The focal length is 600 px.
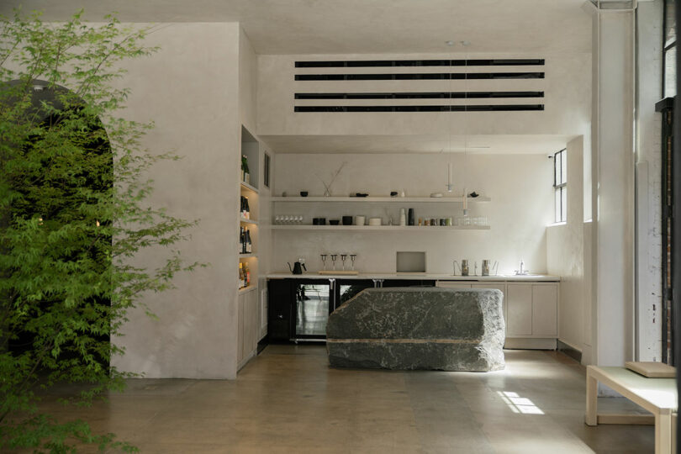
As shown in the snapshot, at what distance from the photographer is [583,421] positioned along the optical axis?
181 inches

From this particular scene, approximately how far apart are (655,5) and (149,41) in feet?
15.9

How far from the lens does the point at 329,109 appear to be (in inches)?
290

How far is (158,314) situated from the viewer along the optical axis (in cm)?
606

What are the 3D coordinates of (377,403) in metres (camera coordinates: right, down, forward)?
(0.32, 1.50, 5.04)

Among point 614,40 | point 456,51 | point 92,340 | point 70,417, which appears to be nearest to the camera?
point 92,340

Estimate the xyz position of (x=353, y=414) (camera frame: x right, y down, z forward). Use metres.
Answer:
(0.10, 1.49, 4.73)

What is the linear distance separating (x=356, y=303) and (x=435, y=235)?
9.41 feet

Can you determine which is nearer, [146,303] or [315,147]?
[146,303]

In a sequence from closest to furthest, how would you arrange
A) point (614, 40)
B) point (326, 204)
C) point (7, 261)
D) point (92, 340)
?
point (7, 261), point (92, 340), point (614, 40), point (326, 204)

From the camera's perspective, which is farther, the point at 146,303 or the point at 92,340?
the point at 146,303

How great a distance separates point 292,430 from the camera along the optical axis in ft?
14.2

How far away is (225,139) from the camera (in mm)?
6102

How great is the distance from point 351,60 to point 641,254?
3.96 m

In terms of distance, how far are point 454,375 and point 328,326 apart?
4.60ft

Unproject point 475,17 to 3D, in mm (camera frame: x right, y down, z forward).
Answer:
(1356, -2108, 5996)

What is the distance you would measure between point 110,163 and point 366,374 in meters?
3.39

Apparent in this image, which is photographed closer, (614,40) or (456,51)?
(614,40)

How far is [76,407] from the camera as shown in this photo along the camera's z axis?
16.1ft

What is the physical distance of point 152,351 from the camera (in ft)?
19.8

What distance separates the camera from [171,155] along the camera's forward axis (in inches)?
242

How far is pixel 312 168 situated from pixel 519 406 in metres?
4.87

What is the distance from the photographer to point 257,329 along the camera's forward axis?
7.36 meters
